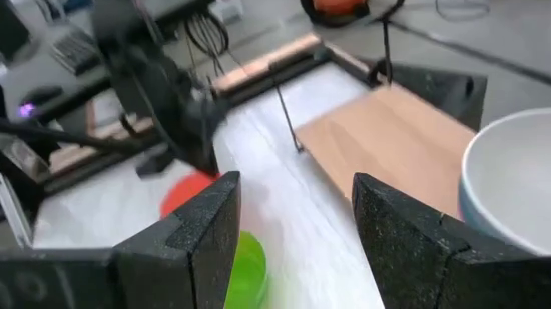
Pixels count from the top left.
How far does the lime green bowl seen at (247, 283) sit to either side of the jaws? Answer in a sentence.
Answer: Relative to the jaws, the side-to-side position of the lime green bowl seen at (247, 283) is 0.036m left.
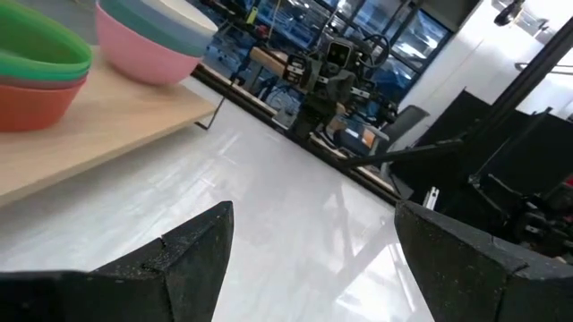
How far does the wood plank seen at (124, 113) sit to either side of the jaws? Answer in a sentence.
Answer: Relative to the jaws, the side-to-side position of the wood plank seen at (124, 113) is 0.204m left.
